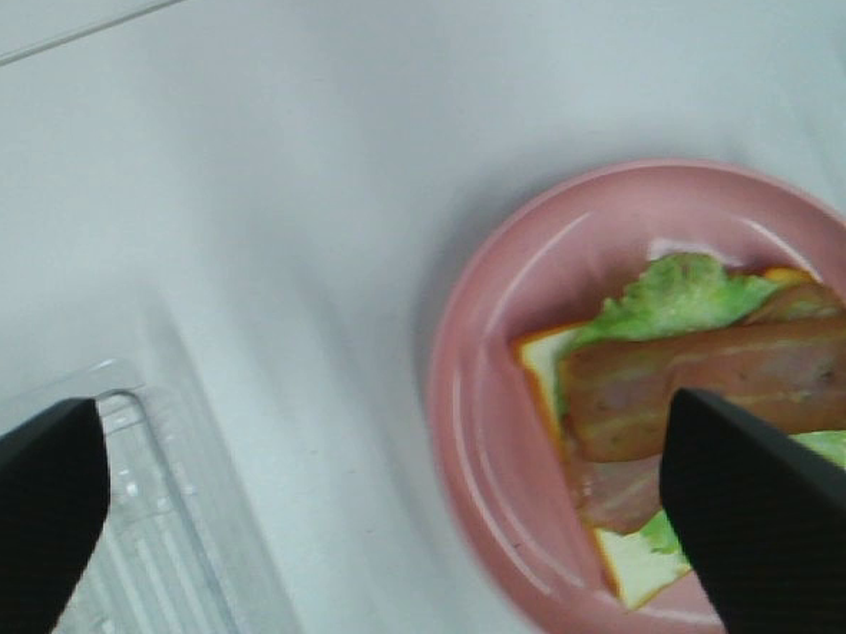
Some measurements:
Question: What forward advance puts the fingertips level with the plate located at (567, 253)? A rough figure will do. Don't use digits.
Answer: Eighteen centimetres.

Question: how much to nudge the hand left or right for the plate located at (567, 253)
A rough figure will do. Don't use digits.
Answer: Right eight centimetres.

